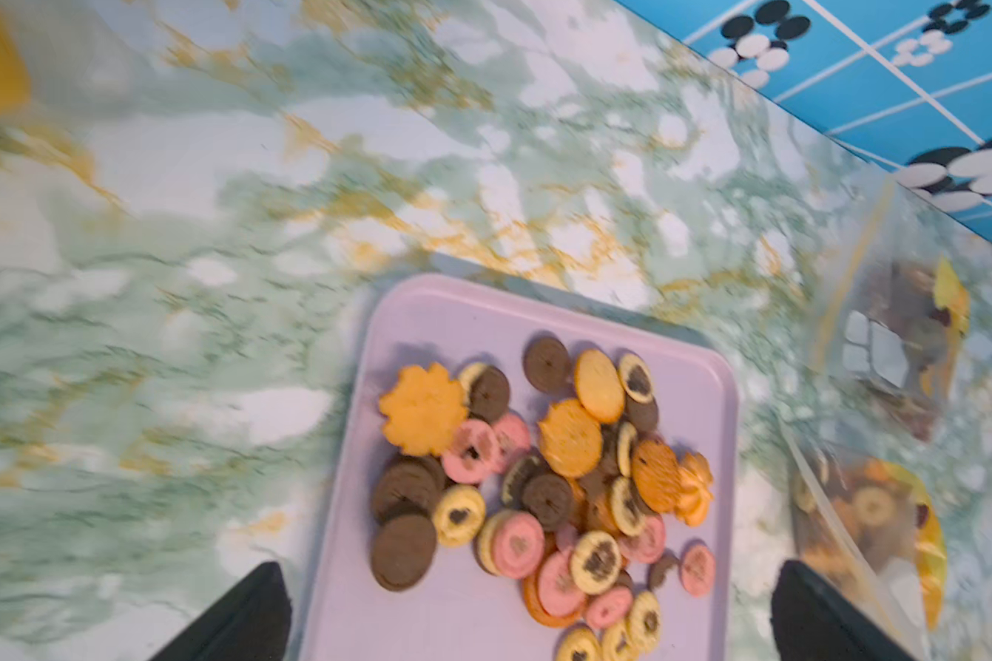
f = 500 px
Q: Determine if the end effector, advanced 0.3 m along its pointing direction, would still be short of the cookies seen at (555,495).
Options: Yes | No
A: No
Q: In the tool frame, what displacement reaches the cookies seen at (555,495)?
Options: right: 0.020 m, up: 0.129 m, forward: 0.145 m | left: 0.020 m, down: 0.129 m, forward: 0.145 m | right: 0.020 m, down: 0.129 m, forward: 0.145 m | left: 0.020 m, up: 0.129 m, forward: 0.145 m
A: right: 0.020 m, down: 0.129 m, forward: 0.145 m
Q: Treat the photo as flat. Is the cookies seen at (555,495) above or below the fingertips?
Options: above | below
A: above
